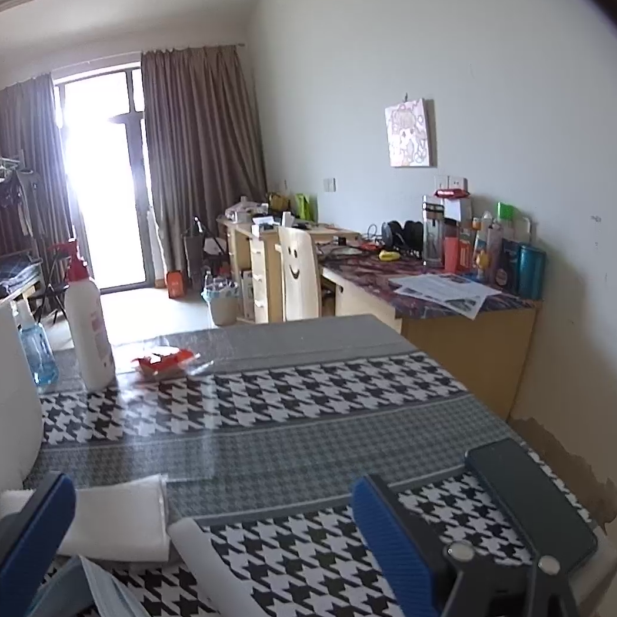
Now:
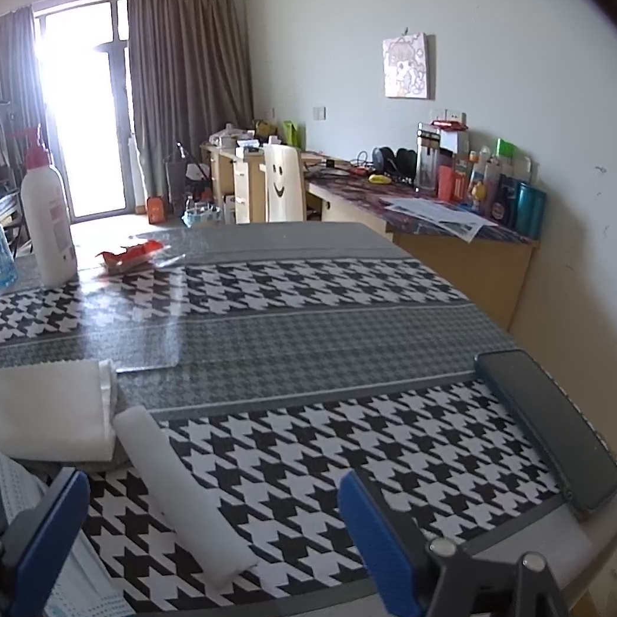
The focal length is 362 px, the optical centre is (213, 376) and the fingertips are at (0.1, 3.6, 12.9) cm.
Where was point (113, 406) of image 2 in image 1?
[167, 517]
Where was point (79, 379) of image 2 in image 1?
[142, 499]
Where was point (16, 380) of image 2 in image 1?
[90, 500]
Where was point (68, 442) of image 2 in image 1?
[134, 548]
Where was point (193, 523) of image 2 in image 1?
[232, 605]
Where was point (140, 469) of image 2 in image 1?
[190, 566]
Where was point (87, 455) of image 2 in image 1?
[149, 557]
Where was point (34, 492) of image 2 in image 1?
[110, 585]
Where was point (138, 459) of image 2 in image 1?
[188, 558]
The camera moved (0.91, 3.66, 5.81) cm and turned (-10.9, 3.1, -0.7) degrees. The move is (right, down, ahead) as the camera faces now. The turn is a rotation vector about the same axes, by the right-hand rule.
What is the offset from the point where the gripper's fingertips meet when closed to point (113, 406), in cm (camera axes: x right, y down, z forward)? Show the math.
In image 1: (167, 517)
Lens distortion: small
Corrected for the turn = (167, 517) rotated by (10.9, -3.1, 0.7) degrees = (149, 442)
Disparity in x = 149 - 113 = 36 px
Pixels from centre = 149 - 213 = -64 px
Depth = (focal length · move right - pixels from centre · move ahead) / disparity = (362 · 0.91 - (-64) · 5.81) / 36 = (329.42 - (-371.84)) / 36 = 701.26 / 36 = 19.5 cm
Right of the camera = (x - centre x) · depth / focal length = (113 - 213) · 19.5 / 362 = -5.4 cm
Down from the camera = (y - centre y) · depth / focal length = (406 - 376) · 19.5 / 362 = 1.6 cm
From the fingertips = (right, down, depth) - fingertips = (-5.4, 1.6, 19.5) - (0.1, 3.6, 12.9) = (-5.5, -2.0, 6.6) cm
Between the fingers? no
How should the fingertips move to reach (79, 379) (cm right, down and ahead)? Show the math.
In image 1: (142, 499)
Lens distortion: too large to triangulate
Depth ≈ 17.9 cm
Right of the camera ≈ -7.0 cm
Down from the camera ≈ 0.1 cm
From the fingertips = (right, down, depth) - fingertips = (-7.0, 0.1, 17.9) - (0.1, 3.6, 12.9) = (-7.1, -3.5, 5.0) cm
Between the fingers? no
